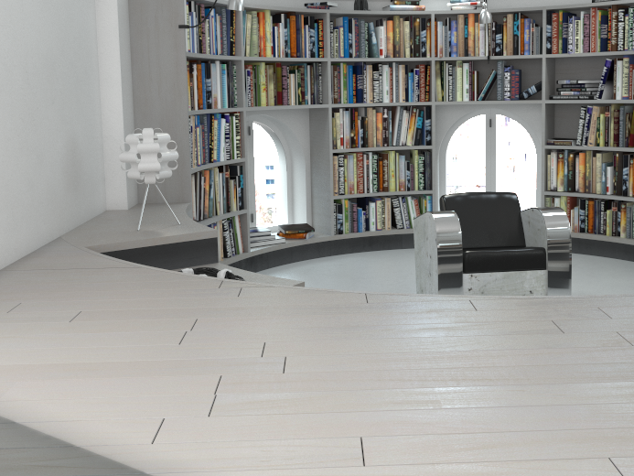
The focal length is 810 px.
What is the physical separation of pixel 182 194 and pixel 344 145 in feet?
6.46

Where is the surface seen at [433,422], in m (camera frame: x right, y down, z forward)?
(0.25, 0.39, 1.76)

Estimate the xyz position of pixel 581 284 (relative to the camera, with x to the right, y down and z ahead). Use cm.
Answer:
(188, 33, 571)

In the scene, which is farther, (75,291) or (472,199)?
(472,199)

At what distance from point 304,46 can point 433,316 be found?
4400mm

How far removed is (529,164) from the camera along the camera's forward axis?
1250 inches

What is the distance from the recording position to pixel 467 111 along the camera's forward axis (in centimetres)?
723

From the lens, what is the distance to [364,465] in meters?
1.59

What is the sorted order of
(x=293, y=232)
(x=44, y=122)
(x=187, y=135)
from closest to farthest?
1. (x=44, y=122)
2. (x=187, y=135)
3. (x=293, y=232)

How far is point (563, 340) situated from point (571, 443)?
2.21ft

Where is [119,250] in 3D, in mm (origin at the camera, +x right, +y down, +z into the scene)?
(-950, 57, 3965)

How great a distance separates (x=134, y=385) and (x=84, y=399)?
126 mm

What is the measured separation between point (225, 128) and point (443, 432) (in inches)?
177

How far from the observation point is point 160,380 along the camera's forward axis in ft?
6.80

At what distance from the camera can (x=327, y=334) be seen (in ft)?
7.88

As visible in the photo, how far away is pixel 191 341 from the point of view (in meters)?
2.37

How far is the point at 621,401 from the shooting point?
1.84 m

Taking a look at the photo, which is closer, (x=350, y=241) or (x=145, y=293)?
(x=145, y=293)

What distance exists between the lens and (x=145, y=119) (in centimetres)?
521

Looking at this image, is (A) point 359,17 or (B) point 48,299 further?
(A) point 359,17

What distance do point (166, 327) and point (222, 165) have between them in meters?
3.57

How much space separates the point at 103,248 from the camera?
392 centimetres

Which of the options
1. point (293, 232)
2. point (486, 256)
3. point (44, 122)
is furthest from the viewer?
point (293, 232)
